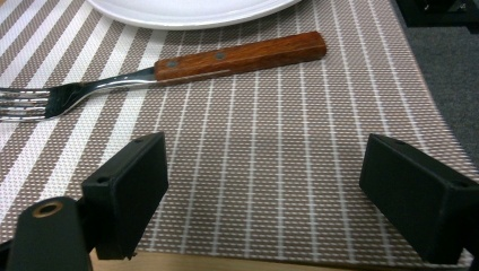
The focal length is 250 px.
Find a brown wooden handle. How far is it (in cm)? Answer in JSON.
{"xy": [289, 50], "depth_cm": 13.8}
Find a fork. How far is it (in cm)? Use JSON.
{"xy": [28, 104], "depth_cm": 14.3}
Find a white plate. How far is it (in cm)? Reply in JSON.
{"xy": [158, 14], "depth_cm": 15.8}
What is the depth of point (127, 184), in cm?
6.5
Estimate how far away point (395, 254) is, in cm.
9.1
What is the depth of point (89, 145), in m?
0.126
